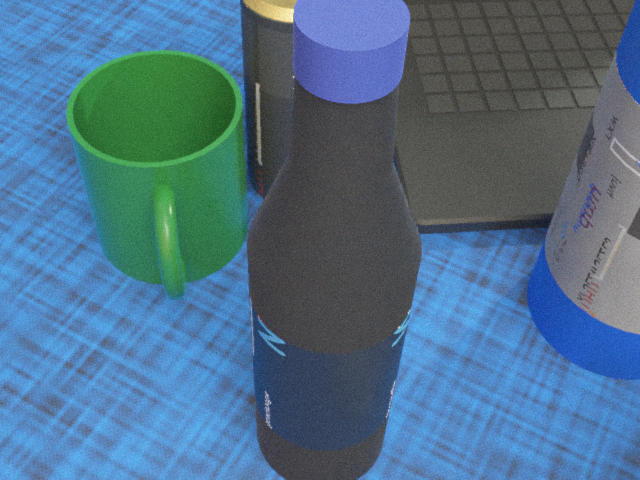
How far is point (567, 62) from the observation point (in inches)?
21.74

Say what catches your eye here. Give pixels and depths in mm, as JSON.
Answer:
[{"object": "mug", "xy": [161, 127], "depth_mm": 464}]

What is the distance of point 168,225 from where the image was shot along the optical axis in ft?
1.220

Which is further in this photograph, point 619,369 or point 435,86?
point 435,86

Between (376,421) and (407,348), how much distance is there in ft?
0.281

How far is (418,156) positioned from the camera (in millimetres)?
494

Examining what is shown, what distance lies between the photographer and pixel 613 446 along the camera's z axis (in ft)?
1.290

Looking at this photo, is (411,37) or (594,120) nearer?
(594,120)

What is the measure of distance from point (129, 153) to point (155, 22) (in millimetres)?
158

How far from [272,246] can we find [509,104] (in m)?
0.302

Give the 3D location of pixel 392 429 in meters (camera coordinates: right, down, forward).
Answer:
(0.034, 0.089, 0.395)

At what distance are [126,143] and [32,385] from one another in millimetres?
139

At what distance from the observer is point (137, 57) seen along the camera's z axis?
1.392ft

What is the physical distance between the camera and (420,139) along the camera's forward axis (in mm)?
503

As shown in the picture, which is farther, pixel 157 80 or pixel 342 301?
pixel 157 80

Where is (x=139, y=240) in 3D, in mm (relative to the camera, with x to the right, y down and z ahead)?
(-89, 0, 416)

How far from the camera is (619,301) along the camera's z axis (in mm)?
374

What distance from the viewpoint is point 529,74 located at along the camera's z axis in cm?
54.3
